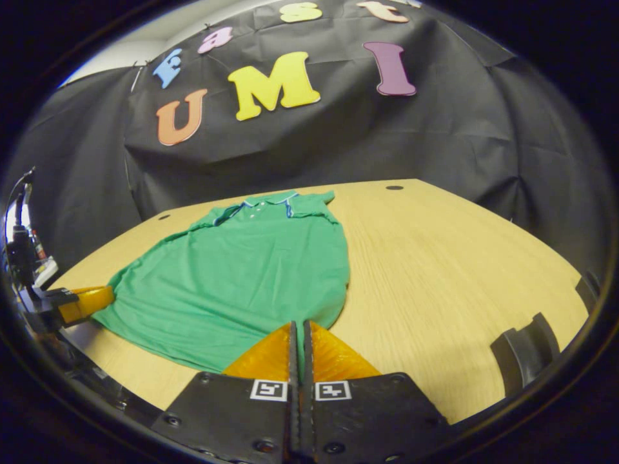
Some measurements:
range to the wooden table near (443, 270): 19.9 cm
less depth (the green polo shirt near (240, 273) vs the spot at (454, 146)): The green polo shirt near (240, 273)
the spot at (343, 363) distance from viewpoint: 8.6 cm
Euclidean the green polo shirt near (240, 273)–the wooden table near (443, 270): 25.8 cm
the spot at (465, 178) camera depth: 53.9 cm
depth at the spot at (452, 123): 48.7 cm
